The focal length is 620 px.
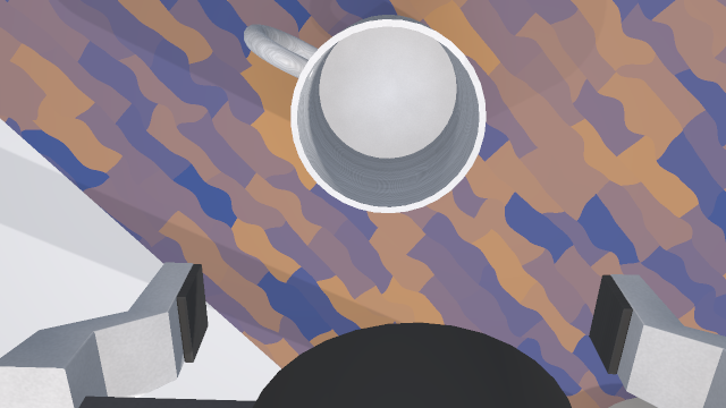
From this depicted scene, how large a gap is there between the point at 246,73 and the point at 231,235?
0.346ft

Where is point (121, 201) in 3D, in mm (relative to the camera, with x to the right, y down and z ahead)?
(-156, -2, 397)

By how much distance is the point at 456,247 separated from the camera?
0.399 m

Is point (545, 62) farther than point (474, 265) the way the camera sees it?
No

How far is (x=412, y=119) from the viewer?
1.213ft

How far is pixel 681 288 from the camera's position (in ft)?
1.318

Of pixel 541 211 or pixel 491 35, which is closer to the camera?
pixel 491 35

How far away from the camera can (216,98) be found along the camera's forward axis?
0.374m

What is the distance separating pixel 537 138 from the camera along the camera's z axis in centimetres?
37.5

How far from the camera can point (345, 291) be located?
1.351ft

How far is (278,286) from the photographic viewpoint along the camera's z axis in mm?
412

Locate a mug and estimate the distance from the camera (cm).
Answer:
[380, 110], 36.9 cm

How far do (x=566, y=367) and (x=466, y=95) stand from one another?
21.9 centimetres

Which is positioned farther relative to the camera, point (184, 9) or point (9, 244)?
point (9, 244)

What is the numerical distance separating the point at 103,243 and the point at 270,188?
120mm

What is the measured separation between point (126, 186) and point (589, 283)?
1.005 feet

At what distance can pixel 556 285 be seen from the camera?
0.404 meters

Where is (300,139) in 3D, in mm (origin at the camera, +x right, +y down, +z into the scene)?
(-29, -29, 280)
